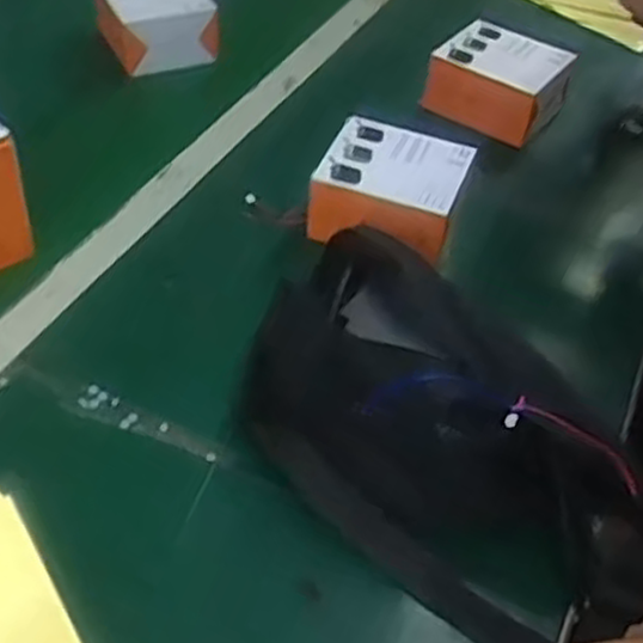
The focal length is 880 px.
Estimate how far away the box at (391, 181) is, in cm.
73.4
